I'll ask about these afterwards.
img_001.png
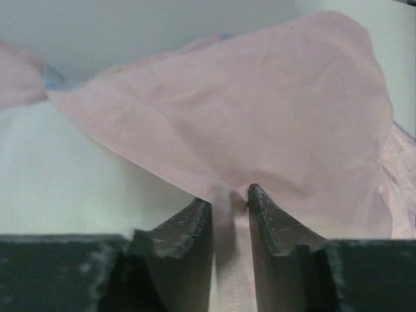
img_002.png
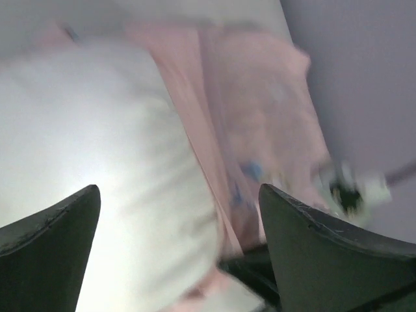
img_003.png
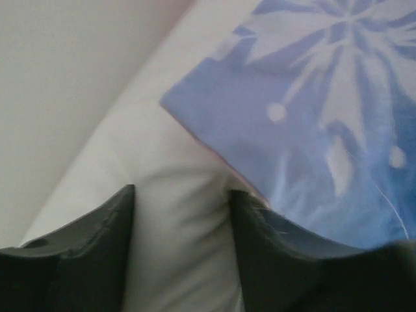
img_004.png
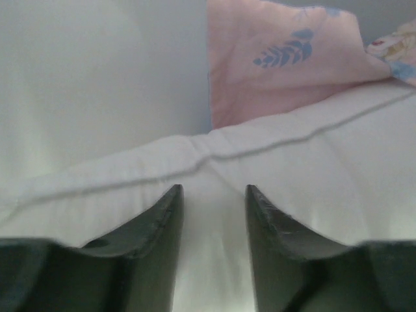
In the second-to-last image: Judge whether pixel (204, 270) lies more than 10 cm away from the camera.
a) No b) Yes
b
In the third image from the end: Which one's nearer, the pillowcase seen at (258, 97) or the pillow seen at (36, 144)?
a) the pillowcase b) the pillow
b
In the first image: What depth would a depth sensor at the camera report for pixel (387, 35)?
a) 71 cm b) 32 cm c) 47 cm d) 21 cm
c
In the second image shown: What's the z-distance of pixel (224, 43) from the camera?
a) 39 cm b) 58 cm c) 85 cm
b
